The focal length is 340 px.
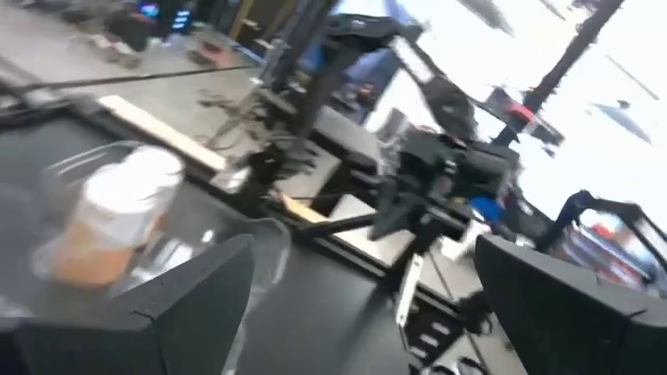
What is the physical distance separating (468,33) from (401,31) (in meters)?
3.388

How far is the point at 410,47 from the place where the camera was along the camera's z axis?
524 mm

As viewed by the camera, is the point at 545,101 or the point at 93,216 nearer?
the point at 93,216

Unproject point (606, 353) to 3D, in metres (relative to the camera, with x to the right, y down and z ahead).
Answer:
(0.049, 0.030, 0.061)

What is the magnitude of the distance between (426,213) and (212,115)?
12.863 ft

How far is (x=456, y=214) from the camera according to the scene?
42.2cm

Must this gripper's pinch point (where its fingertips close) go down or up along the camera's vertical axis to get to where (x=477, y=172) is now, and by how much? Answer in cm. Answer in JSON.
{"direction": "up", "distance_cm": 4.4}

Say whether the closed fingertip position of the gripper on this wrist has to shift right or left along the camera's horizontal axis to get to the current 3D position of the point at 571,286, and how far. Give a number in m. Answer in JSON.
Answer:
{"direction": "right", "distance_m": 0.038}

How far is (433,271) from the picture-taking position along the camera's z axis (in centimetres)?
347.3

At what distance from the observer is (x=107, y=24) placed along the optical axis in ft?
13.162

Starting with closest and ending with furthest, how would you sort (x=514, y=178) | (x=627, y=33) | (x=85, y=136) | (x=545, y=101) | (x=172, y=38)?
(x=514, y=178) → (x=85, y=136) → (x=545, y=101) → (x=627, y=33) → (x=172, y=38)

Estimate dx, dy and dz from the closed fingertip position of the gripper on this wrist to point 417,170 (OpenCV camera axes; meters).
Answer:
(0.095, -0.046, 0.327)

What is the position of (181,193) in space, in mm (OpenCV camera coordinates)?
(-287, 4, 625)

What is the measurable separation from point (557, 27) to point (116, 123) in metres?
3.818

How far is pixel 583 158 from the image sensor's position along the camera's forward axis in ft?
11.983

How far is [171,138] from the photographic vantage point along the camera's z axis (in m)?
0.781

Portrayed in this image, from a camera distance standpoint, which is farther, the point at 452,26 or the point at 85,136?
the point at 452,26

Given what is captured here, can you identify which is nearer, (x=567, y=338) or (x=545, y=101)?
(x=567, y=338)

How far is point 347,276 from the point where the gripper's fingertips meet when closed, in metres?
0.634

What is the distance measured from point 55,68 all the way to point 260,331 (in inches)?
139.78

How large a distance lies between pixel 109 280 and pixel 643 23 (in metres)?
4.680

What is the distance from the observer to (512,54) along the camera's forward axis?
3.330m

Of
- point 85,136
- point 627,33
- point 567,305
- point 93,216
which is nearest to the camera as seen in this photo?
point 567,305

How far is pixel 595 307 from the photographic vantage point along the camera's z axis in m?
0.063

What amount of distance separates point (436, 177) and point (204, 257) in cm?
39.9

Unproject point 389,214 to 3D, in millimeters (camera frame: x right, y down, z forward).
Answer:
(67, 29, 430)

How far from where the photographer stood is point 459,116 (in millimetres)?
469
